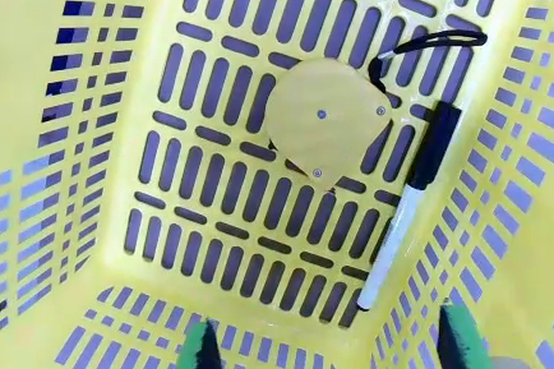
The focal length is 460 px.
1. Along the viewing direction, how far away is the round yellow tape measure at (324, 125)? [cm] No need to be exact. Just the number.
23
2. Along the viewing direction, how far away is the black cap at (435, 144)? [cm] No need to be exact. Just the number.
24
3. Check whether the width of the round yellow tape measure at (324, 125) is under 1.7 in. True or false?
False.
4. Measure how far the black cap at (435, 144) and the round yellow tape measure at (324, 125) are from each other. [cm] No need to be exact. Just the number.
6
